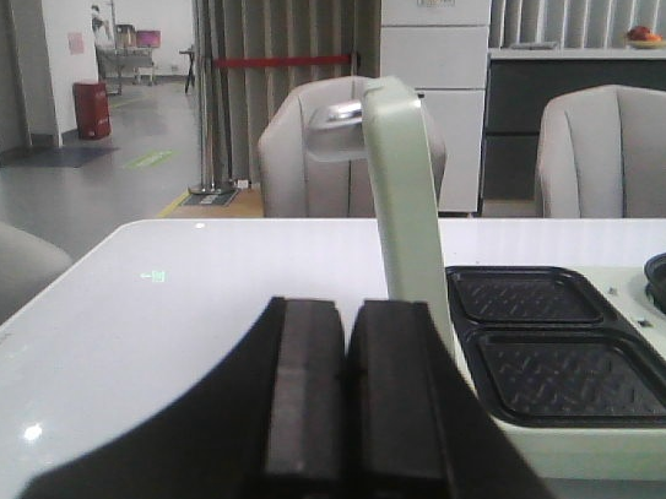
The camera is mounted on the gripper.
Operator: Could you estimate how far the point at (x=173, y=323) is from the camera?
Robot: 61.5cm
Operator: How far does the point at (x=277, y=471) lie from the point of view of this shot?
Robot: 7.5cm
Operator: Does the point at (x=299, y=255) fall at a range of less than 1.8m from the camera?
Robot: yes
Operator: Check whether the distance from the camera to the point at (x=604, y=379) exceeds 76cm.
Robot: no
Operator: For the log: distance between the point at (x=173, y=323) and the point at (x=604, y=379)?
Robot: 39.8cm
